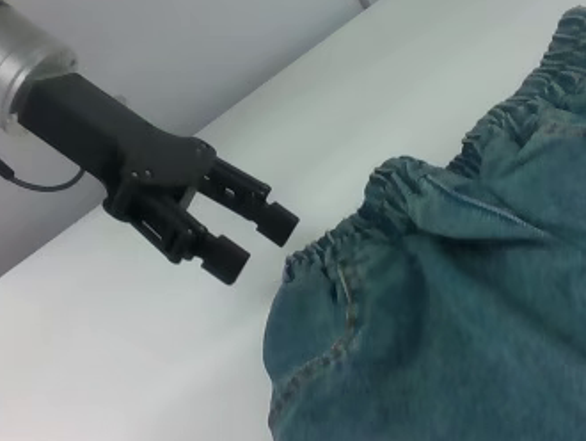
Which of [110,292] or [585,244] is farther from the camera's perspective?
[110,292]

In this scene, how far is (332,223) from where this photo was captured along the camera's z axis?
0.618 metres

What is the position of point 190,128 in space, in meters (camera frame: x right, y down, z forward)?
(-0.083, -0.075, 0.877)

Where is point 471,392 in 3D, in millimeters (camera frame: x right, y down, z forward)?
(72, 69, 438)

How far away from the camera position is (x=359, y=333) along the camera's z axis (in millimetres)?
508

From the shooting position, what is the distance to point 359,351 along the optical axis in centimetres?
49.8

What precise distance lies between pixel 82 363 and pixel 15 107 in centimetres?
18.0

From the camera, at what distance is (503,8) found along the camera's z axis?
0.729m

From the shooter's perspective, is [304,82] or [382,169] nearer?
[382,169]

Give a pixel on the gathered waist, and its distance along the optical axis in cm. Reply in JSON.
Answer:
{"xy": [460, 155], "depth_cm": 57.1}

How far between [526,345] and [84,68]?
49.1 centimetres

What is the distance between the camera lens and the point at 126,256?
754 millimetres

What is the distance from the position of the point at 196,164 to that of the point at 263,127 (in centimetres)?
25.5

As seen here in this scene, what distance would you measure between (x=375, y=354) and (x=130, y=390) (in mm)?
172

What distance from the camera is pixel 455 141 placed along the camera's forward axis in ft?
2.012

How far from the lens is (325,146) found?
2.337ft

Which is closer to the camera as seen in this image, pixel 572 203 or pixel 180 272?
pixel 572 203

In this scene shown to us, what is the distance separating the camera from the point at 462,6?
2.528 feet
